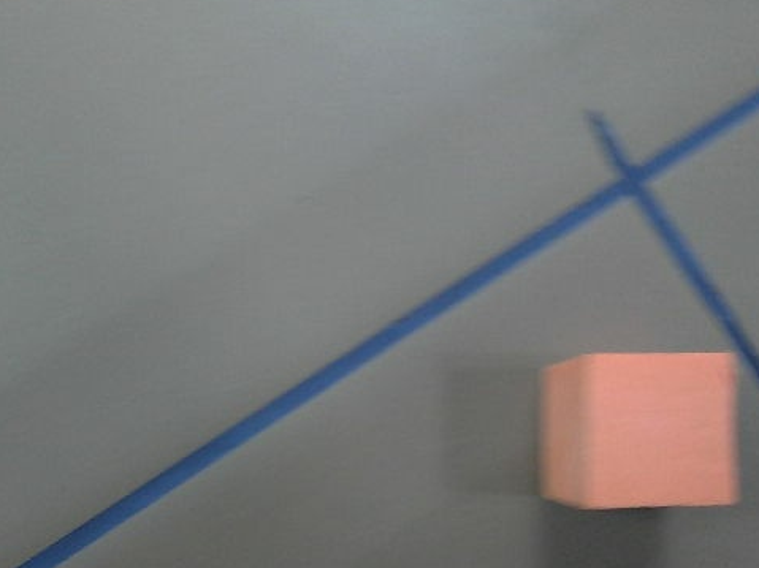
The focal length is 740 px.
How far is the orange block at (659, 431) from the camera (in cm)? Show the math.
Actual size ≈ 7.5 cm
Edges: (541, 431), (734, 431)
Size in the image = 734 - 541 = 193 px
Depth = focal length * actual size / size in the image = 740 * 7.5 / 193 = 28.8 cm
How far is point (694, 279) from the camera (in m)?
0.334
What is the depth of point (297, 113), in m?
0.328
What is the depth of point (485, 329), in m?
0.326
